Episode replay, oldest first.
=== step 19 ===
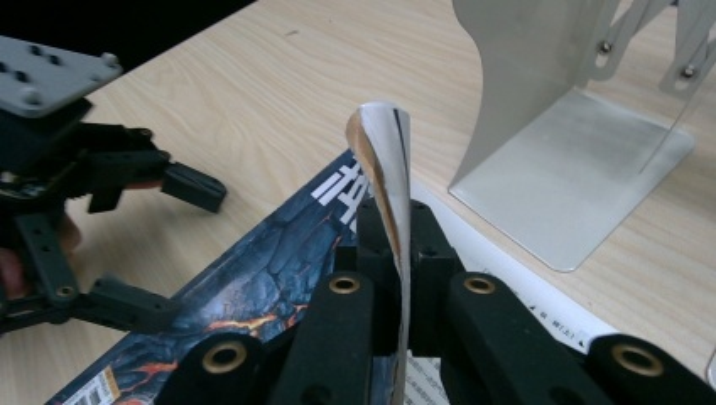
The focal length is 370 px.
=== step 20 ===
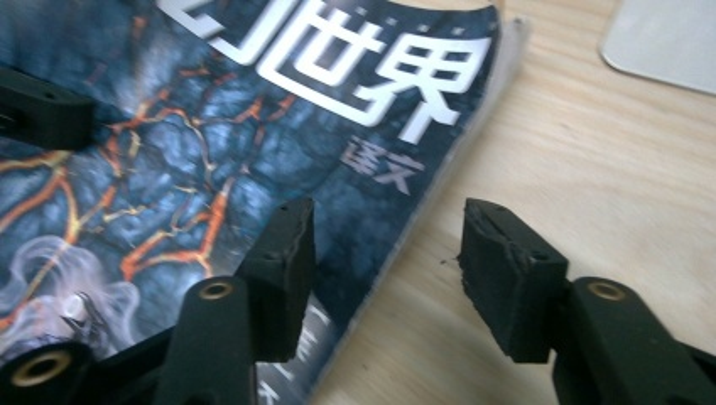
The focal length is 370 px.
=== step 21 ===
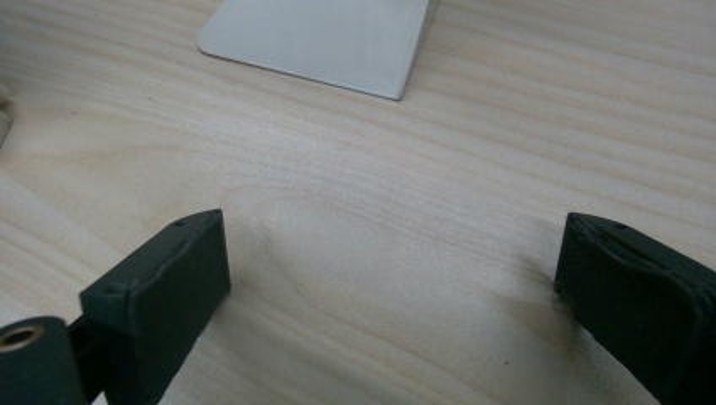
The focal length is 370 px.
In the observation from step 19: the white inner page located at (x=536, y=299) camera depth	191 mm.
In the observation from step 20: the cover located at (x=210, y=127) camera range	138 mm.
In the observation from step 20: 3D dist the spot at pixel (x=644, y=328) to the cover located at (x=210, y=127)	137 mm.
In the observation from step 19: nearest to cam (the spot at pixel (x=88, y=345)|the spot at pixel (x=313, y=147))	The spot at pixel (x=88, y=345).
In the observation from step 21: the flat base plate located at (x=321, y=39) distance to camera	144 mm.
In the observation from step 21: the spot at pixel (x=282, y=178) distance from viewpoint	117 mm.
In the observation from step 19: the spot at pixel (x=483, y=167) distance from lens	246 mm.
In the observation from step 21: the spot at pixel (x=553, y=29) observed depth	148 mm.
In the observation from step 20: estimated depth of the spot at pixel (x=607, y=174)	114 mm.
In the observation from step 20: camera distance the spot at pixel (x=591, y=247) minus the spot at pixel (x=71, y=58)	-43 mm.
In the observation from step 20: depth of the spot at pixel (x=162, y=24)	147 mm.
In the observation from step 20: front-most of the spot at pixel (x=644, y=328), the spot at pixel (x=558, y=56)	The spot at pixel (x=644, y=328).
